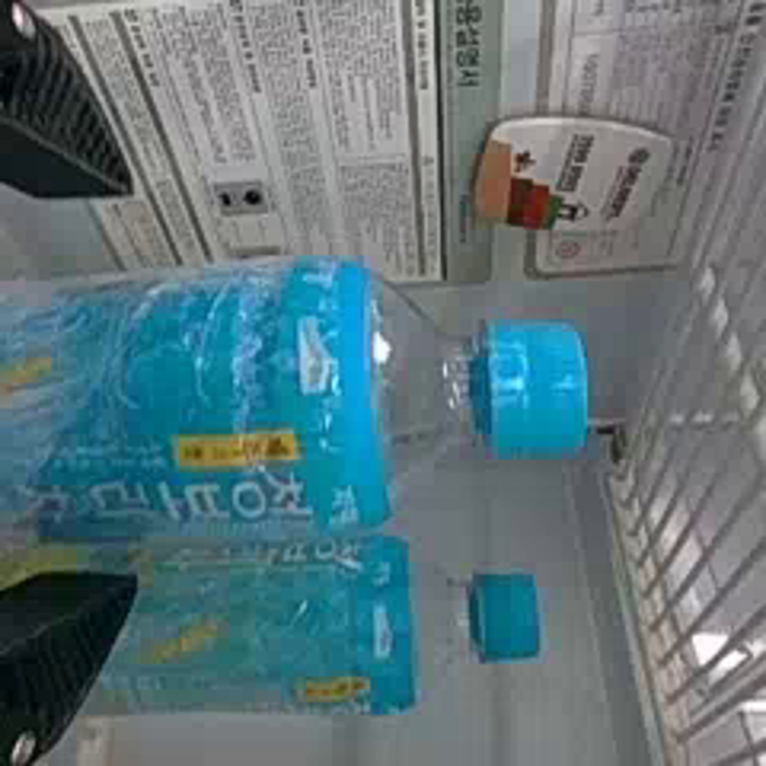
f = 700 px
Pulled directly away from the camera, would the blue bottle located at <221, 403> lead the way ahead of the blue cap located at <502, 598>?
No.
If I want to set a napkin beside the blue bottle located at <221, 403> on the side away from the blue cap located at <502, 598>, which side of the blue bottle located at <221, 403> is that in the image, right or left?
Left.
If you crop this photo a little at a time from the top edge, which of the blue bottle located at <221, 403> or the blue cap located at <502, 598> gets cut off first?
The blue bottle.
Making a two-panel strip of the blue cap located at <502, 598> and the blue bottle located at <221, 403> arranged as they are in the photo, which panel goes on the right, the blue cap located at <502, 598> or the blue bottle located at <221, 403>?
The blue cap.
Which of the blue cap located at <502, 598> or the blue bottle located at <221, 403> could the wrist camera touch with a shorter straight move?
The blue bottle.
